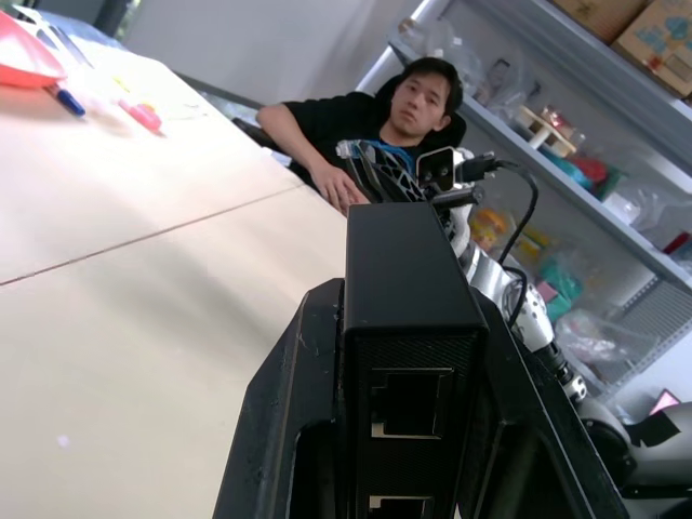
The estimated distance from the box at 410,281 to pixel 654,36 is 161.6 centimetres.
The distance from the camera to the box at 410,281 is 7.0 centimetres.
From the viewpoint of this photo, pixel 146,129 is 56.4 centimetres away.
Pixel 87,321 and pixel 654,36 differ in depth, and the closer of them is pixel 87,321.
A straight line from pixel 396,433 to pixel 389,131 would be 111.7 centimetres long.
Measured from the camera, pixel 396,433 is 6.6 centimetres away.
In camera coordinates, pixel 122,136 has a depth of 50.6 centimetres.
